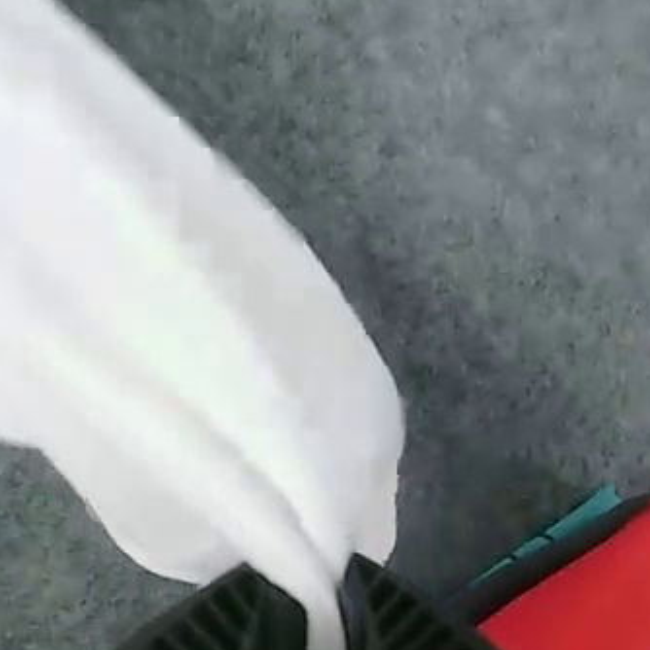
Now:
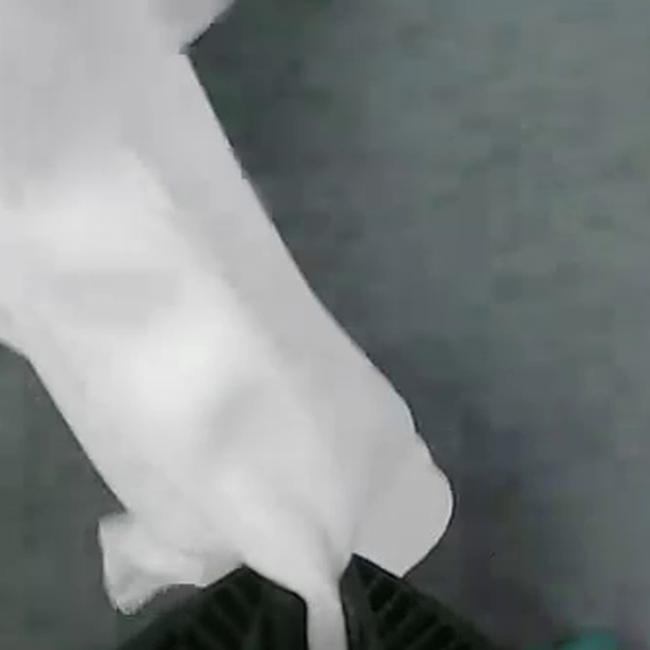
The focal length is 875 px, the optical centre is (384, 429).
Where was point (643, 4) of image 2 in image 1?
out of view
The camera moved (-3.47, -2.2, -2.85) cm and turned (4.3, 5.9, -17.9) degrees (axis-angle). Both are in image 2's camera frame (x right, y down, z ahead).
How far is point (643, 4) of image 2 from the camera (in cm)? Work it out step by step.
Same point in image 1: out of view, so can't triangulate
Depth ≈ 34.7 cm
